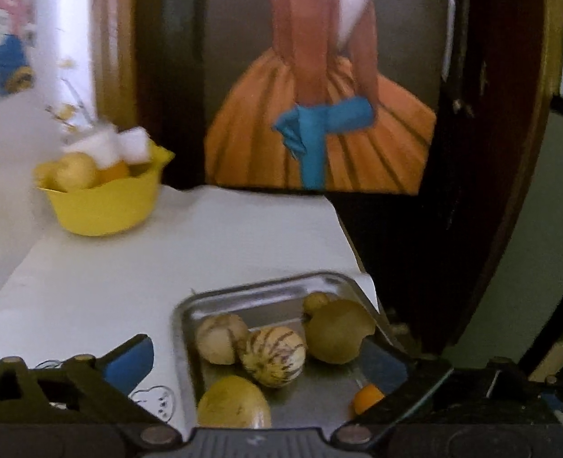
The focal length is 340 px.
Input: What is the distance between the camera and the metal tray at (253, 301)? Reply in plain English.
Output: In camera coordinates, the metal tray at (253, 301) has a depth of 0.353 m.
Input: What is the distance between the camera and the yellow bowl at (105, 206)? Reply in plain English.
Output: In camera coordinates, the yellow bowl at (105, 206) has a depth of 0.394 m.
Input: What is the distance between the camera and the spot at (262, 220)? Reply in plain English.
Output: In camera coordinates, the spot at (262, 220) has a depth of 0.522 m.
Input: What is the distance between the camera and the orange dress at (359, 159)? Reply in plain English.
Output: In camera coordinates, the orange dress at (359, 159) has a depth of 0.844 m.
